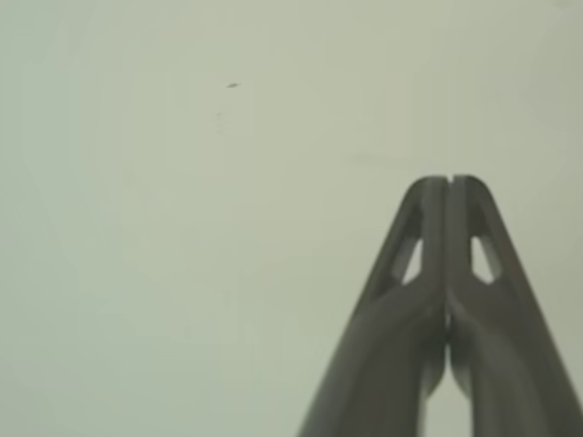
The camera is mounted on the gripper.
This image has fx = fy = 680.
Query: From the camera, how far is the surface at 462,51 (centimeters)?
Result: ~60.6 centimeters
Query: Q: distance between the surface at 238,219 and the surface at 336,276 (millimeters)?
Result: ~119 millimeters
